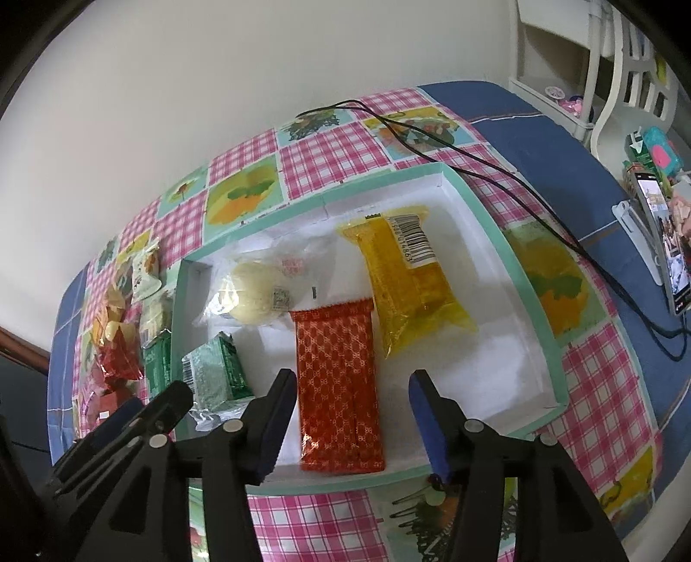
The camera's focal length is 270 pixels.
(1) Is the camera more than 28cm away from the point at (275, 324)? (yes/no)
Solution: no
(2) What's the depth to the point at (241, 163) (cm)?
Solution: The depth of the point at (241, 163) is 34.1cm.
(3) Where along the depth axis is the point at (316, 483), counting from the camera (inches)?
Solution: The point at (316, 483) lies at roughly 6.1in from the camera.
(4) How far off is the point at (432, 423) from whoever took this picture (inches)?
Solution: The z-distance from the camera to the point at (432, 423) is 3.0in.
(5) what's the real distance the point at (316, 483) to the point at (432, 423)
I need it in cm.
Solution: The point at (316, 483) and the point at (432, 423) sit about 12.8cm from each other.
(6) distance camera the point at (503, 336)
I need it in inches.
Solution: The point at (503, 336) has a depth from the camera of 6.8in.
